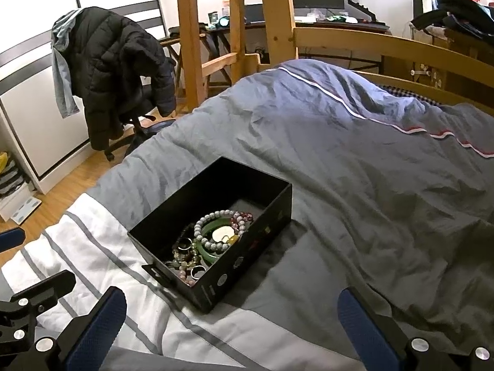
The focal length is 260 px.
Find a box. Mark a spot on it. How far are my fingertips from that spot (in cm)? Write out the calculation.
Where the fingertips would meet: pixel (235, 291), depth: about 12.9 cm
Box: pixel (227, 185), depth: about 39.0 cm
Forward = object depth - fingertip depth = 39.0 - 12.9 = 26.1 cm
Right of the fingertips: about -1.0 cm
Down from the fingertips: about -8.8 cm
Straight-line distance = sqrt(forward^2 + right^2 + down^2) = sqrt(26.1^2 + (-1.0)^2 + (-8.8)^2) = 27.6 cm
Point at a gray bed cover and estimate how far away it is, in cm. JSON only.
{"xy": [437, 207], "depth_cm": 28.4}
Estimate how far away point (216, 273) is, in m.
0.257
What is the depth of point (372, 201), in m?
0.334
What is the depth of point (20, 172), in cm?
155.3
